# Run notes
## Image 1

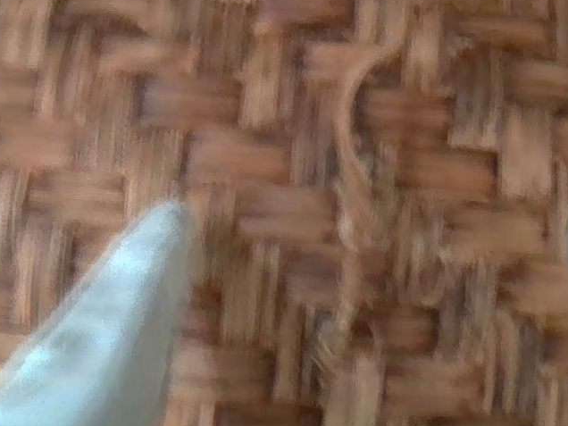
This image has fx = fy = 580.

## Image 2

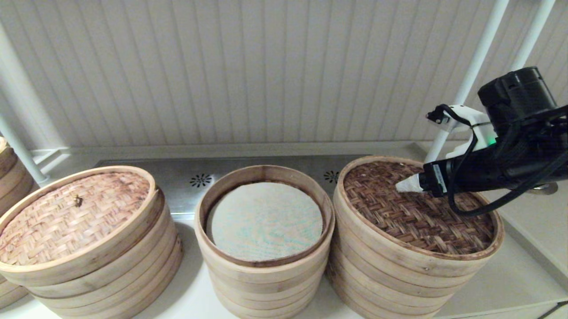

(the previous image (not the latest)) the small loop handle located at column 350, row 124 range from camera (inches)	6.2
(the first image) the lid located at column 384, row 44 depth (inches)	6.2
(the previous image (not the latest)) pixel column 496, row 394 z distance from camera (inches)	5.8
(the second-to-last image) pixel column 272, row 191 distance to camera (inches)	6.2
